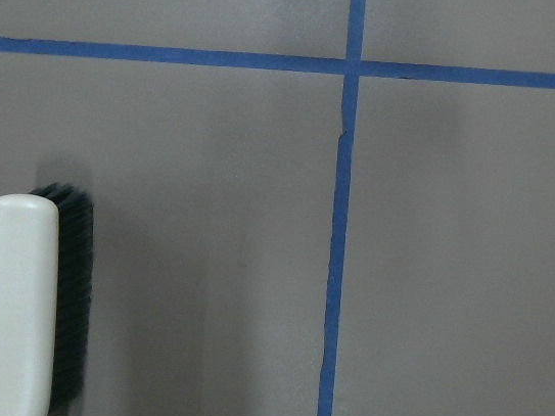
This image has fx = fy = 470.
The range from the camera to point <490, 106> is 12 in.
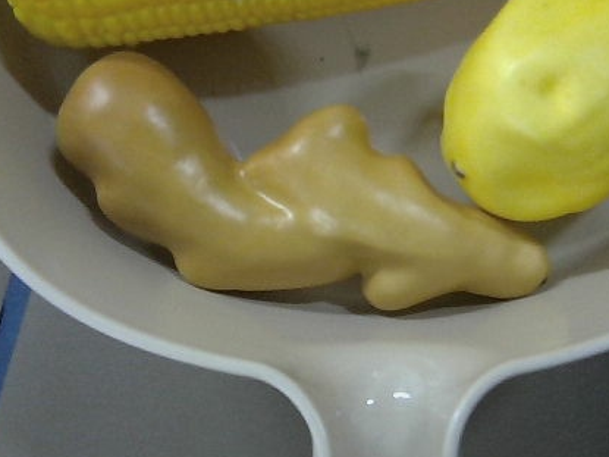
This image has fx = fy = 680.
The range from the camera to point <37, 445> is 10 in.
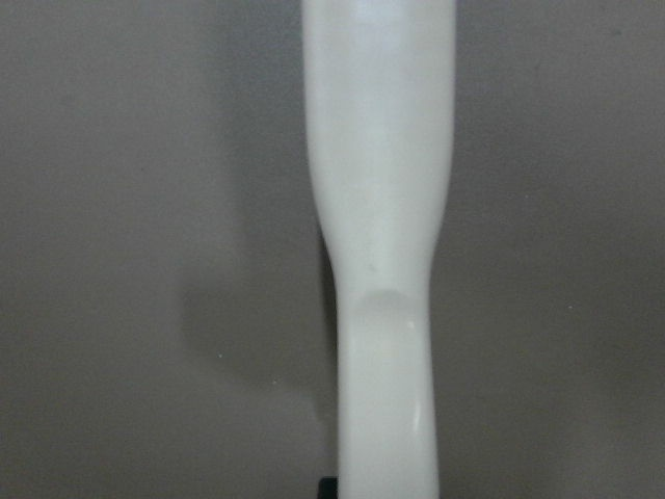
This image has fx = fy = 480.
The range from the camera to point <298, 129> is 8 in.
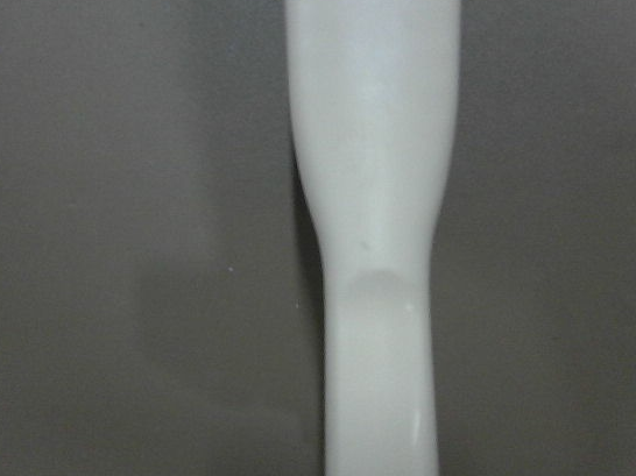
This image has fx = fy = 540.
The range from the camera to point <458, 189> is 7 in.
